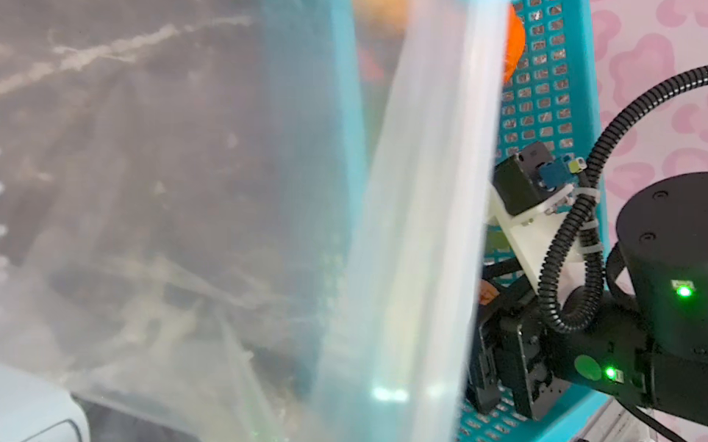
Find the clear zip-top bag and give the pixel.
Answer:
[101,86]

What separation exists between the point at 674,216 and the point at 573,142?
177 millimetres

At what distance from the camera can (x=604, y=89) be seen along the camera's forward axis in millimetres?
695

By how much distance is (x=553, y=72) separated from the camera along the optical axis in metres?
0.393

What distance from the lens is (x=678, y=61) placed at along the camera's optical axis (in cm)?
63.0

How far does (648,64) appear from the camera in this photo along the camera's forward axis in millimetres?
653

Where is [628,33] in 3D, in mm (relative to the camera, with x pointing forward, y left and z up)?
(659, -354, 228)

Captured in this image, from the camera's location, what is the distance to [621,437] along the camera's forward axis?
0.649 m

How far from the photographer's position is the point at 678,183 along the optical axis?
0.236 m

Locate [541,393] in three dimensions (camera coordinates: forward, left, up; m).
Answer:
(0.304, -0.112, -0.097)

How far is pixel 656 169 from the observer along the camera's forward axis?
0.671 meters

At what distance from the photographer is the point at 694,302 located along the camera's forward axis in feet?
0.690
